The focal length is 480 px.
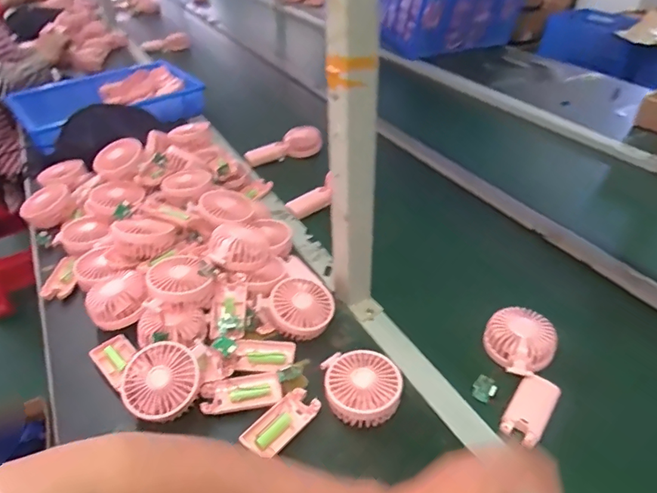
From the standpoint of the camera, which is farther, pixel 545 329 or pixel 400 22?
pixel 400 22

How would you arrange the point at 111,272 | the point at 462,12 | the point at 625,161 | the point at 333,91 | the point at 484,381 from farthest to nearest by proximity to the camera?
1. the point at 462,12
2. the point at 625,161
3. the point at 111,272
4. the point at 484,381
5. the point at 333,91

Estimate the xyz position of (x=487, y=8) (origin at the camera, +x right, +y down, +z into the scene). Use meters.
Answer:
(0.567, -0.847, 1.695)

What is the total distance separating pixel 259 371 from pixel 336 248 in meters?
0.190

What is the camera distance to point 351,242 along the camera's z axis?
0.643 metres

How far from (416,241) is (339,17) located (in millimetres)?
498

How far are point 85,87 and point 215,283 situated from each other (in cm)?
101.5

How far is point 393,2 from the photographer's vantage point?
5.533 ft

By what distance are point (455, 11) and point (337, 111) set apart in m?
1.336

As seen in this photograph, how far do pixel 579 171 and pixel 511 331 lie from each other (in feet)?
2.263

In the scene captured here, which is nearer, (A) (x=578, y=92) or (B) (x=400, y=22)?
(A) (x=578, y=92)

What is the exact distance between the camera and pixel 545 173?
118.8 cm

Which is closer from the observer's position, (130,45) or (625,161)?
(625,161)

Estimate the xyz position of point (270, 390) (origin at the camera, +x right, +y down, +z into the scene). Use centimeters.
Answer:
(-7.2, 17.6, 58.3)

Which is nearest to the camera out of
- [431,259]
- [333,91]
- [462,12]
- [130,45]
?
[333,91]

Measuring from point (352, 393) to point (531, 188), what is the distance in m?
0.888

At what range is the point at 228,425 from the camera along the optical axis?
1.807 ft

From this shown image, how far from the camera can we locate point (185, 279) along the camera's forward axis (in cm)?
63.7

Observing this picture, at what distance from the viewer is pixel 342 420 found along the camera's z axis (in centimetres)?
55.3

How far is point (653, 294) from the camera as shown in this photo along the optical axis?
2.426 ft

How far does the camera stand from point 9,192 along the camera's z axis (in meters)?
1.484

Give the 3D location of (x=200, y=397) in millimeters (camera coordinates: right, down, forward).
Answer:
(-154, 181, 573)

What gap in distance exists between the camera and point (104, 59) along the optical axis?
1824mm
